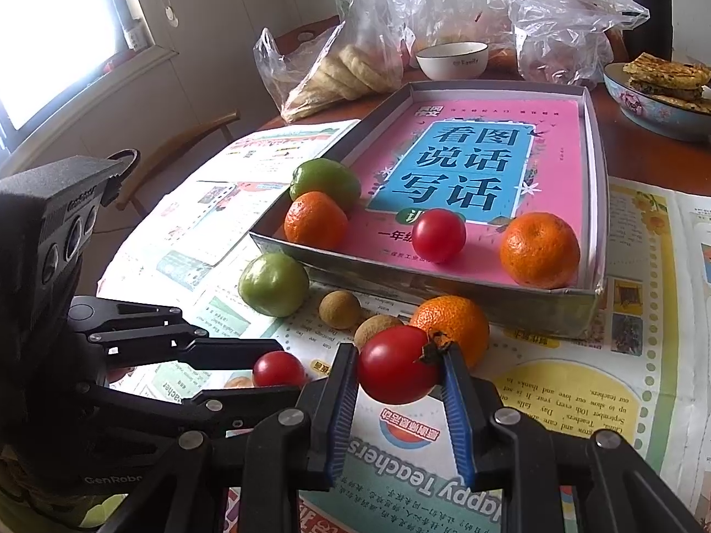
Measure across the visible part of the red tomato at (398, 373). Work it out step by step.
True size: about 2.6 cm
Edge pixels: (381, 331), (410, 401)
Apparent size = sqrt((410 - 381)^2 + (401 - 331)^2) = 76 px
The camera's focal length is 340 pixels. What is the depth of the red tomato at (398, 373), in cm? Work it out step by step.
Distance from the camera = focal length * true size / apparent size = 340 * 2.6 / 76 = 11.6 cm
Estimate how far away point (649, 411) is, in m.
0.12
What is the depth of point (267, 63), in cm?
43.7
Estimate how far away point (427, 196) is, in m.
0.26
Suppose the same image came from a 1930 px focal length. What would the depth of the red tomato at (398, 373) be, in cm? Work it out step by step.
Distance from the camera = focal length * true size / apparent size = 1930 * 2.6 / 76 = 66.0 cm
